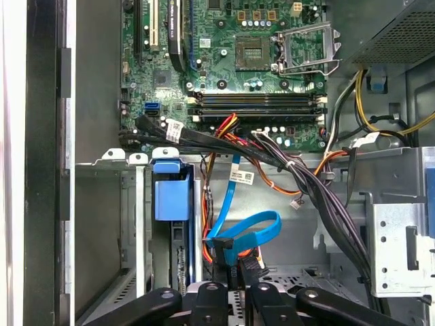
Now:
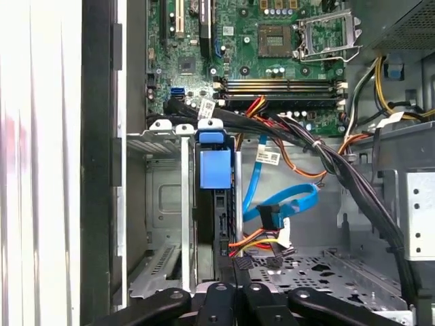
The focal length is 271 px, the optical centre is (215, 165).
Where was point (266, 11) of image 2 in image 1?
[244, 23]
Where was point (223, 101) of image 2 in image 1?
[197, 117]
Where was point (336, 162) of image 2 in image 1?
[310, 183]
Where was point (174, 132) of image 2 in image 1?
[128, 161]
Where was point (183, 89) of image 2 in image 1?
[157, 104]
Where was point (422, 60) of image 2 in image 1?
[406, 72]
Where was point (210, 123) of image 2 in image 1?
[165, 152]
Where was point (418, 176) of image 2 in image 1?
[385, 208]
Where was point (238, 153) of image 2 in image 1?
[197, 181]
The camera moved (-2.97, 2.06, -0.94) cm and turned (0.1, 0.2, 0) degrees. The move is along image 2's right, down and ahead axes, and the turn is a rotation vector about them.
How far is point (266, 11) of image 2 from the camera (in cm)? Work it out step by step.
Match in image 1: (244, 23)
Lens distortion: small
With the camera's turn undone = (244, 23) rotated by (-0.1, -0.2, 0) degrees = (243, 24)
Shift in x = 243 − 266 = -23 px
Pixels from centre = 243 − 215 = 28 px
Depth = (focal length × move right − pixels from centre × move ahead) / shift = (271 × (-2.97) − 28 × (-0.94)) / (-23) = (-804.87 − (-26.32)) / (-23) = -778.55 / (-23) = 33.9 cm
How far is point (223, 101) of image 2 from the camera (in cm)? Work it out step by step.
Match in image 1: (197, 117)
Lens distortion: small
With the camera's turn undone = (197, 117) rotated by (-0.1, -0.2, 0) degrees = (196, 117)
Shift in x = 196 − 223 = -27 px
Pixels from centre = 196 − 215 = -19 px
Depth = (focal length × move right − pixels from centre × move ahead) / shift = (271 × (-2.97) − (-19) × (-0.94)) / (-27) = (-804.87 − 17.86) / (-27) = -822.73 / (-27) = 30.5 cm
